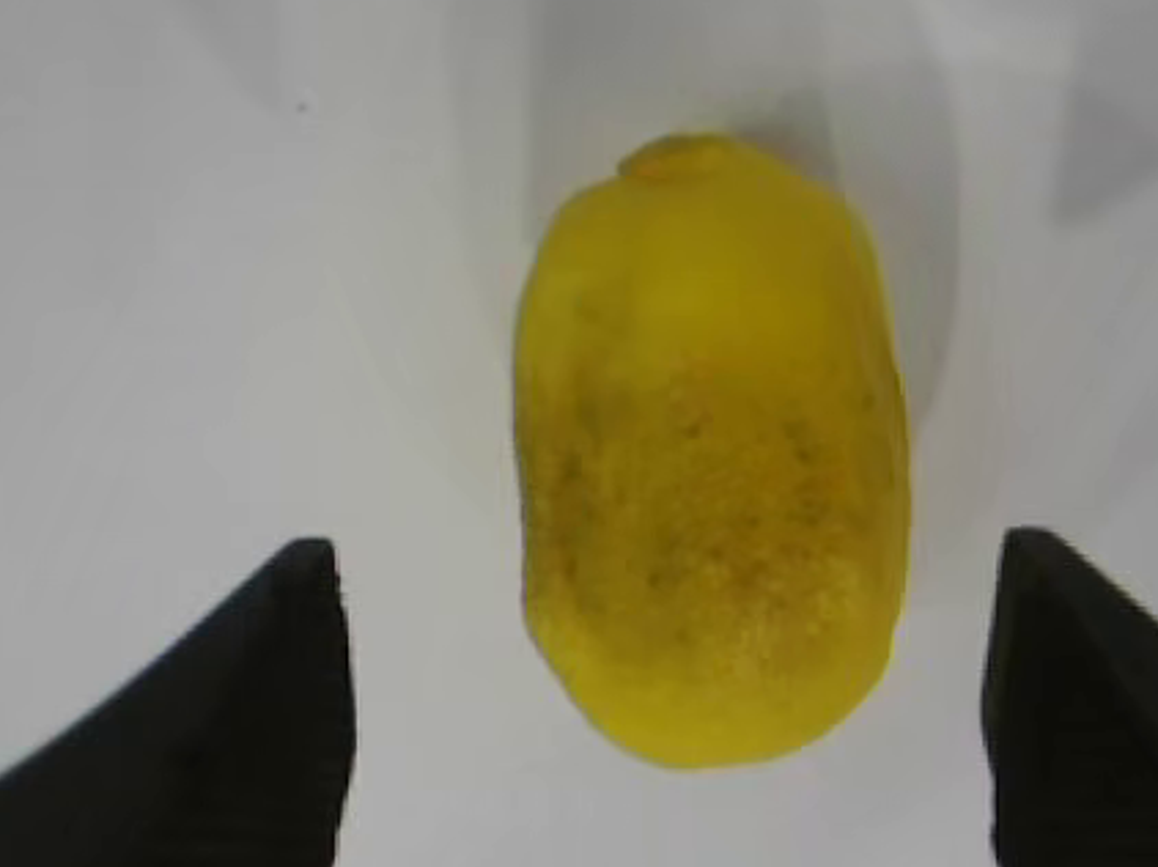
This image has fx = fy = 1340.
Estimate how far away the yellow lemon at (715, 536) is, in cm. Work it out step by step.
Actual span ≈ 6.4 cm
Endpoints: (704, 132), (722, 766)
Span in the image = √((722 − 704)² + (766 − 132)²) = 634 px
Distance from the camera = focal length × actual span ÷ span in the image = 1340 × 6.4 ÷ 634 = 13.5 cm
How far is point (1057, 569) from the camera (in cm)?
10.8
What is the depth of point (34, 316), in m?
0.163
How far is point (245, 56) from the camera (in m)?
0.156
